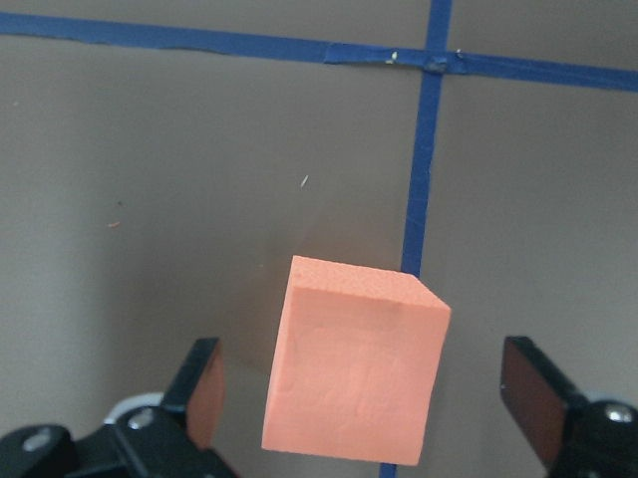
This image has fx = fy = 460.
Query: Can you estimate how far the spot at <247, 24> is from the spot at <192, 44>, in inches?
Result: 1.0in
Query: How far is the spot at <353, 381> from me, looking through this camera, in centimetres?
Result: 14.8cm
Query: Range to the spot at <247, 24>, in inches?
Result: 8.0in
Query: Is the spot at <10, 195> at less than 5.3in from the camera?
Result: no
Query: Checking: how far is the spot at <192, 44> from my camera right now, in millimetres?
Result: 200mm
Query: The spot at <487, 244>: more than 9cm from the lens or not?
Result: yes
